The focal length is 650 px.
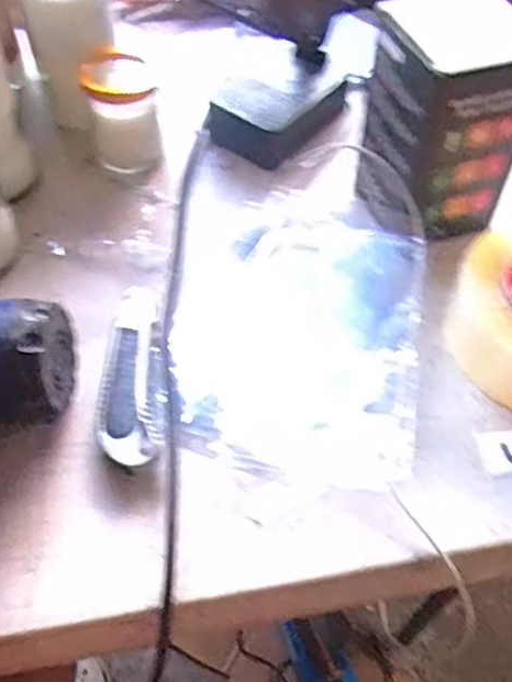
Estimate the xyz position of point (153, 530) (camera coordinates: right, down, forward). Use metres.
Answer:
(-0.056, 0.104, 0.355)

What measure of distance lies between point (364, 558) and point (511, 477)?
106 mm

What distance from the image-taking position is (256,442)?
39.6cm

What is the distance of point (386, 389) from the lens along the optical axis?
407mm

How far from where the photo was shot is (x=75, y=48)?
0.564m

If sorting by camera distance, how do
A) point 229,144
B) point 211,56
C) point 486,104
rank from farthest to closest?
point 211,56
point 229,144
point 486,104

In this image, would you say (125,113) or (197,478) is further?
(125,113)

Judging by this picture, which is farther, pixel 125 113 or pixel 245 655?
pixel 245 655

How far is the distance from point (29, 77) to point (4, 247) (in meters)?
0.229

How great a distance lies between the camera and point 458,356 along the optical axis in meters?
0.432

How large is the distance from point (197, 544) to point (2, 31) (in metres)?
0.502

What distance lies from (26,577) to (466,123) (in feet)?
1.227

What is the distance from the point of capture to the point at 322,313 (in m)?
0.450

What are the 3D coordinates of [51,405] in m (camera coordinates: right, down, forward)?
(-0.114, 0.036, 0.363)

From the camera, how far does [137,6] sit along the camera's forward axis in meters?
0.675

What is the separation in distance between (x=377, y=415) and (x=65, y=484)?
0.618 ft

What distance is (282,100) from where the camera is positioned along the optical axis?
55.8 cm

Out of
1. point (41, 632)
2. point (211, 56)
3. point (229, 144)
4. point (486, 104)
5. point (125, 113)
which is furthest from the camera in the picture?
point (211, 56)

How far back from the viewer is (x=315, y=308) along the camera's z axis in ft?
1.485

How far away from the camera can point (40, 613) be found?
0.332 metres

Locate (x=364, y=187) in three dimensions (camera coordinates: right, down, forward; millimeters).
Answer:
(85, -121, 514)

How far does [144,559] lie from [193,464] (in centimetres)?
6.1

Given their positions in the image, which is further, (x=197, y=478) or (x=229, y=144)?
(x=229, y=144)
